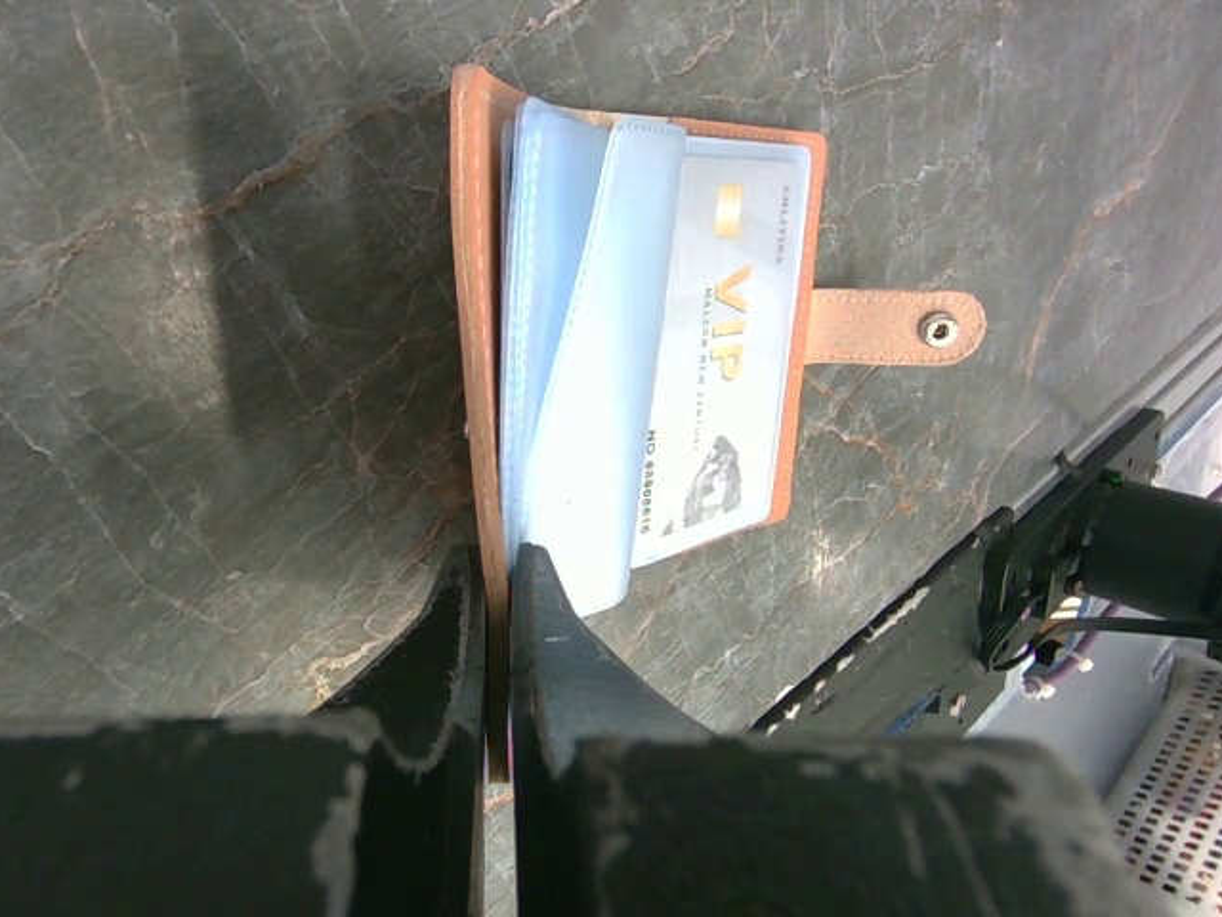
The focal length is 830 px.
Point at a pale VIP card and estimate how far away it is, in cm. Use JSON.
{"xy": [743, 195], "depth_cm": 18.9}
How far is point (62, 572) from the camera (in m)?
0.128
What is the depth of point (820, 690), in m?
0.305
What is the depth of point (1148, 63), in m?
0.348
